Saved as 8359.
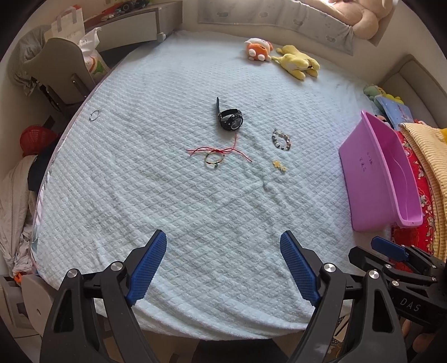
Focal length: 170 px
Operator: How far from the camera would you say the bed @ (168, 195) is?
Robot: around 377mm
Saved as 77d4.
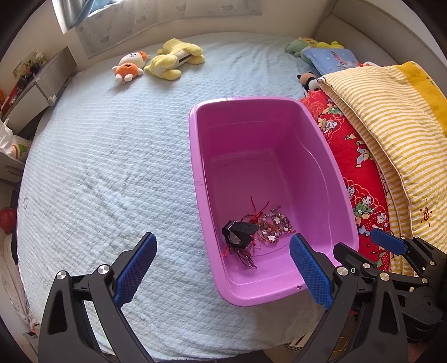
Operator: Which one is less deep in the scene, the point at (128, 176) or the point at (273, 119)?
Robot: the point at (273, 119)
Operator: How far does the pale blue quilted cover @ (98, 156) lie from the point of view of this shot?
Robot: around 453mm
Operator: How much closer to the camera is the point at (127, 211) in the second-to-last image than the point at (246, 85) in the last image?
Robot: 234mm
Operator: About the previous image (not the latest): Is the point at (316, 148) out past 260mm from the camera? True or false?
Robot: true
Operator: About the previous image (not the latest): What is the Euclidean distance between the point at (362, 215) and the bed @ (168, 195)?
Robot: around 516mm
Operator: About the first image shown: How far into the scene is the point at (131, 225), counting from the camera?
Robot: around 336mm
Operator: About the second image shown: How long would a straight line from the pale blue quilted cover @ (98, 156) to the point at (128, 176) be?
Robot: around 168mm
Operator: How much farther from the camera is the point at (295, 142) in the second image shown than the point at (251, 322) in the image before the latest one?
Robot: 94mm
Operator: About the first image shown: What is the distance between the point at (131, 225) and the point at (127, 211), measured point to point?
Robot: around 34mm
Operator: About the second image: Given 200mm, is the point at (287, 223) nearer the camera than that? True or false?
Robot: false
